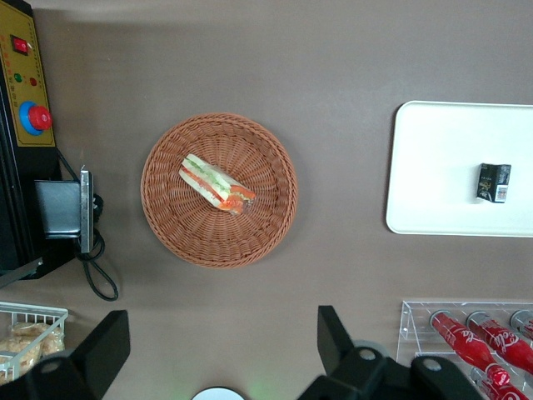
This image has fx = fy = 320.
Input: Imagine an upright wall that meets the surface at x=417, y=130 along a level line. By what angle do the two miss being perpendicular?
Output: 0 degrees
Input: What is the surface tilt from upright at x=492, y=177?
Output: 2 degrees
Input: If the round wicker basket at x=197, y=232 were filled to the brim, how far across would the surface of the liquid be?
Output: 274 millimetres
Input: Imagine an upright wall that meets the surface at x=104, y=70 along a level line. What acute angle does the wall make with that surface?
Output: 90 degrees
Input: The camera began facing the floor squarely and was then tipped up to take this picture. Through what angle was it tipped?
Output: 10 degrees
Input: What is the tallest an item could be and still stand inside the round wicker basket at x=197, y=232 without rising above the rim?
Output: 43 millimetres
